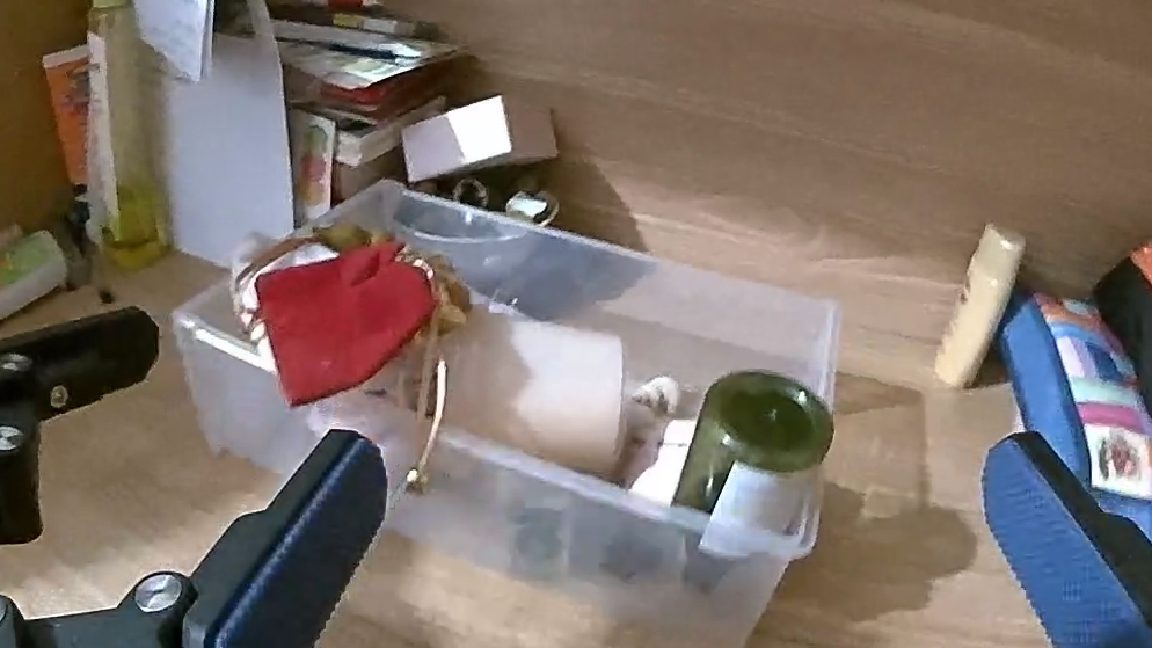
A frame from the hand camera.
The estimated width of the green jar at (765,429) is 3.8 cm.
Between the green jar at (765,429) and the cream tube at (997,256), the one lying at greater depth is the cream tube.
The real-world distance between the green jar at (765,429) and the cream tube at (997,256) is approximately 23.4 cm.
